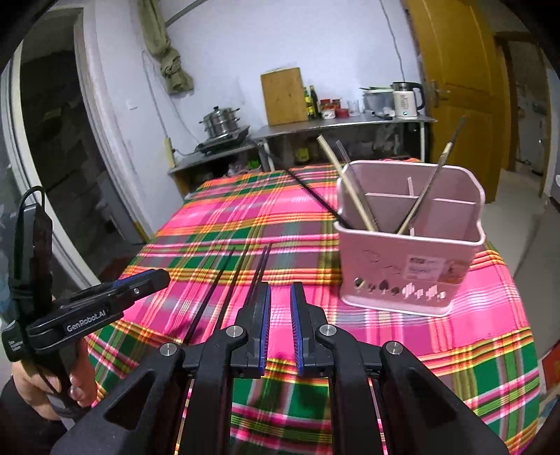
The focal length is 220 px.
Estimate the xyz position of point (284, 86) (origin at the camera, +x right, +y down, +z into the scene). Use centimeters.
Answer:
(4.6, -108.0, 130.3)

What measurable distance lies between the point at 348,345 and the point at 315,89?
1.69 m

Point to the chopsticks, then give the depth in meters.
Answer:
[233,286], 0.311 meters

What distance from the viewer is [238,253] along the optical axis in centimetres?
37.0

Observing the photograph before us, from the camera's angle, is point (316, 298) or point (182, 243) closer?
point (316, 298)

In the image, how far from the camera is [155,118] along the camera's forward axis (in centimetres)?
118.1

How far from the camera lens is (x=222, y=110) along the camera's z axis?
1.25 m

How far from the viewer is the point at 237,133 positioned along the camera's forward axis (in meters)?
1.26

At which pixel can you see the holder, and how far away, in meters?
(410,245), 0.157 meters

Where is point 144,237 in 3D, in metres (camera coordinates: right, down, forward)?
(-1.014, 0.016, 1.419)

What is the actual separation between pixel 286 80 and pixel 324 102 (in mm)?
322

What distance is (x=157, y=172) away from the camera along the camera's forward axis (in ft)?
4.16

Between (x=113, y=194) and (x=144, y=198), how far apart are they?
2.183ft

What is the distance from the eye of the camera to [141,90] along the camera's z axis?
1.01 metres

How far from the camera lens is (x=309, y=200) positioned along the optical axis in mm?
445

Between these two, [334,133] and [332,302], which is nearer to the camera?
[332,302]

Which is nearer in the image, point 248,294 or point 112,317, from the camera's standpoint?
point 112,317

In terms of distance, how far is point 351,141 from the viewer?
1430 mm

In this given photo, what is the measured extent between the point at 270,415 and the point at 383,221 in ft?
0.74
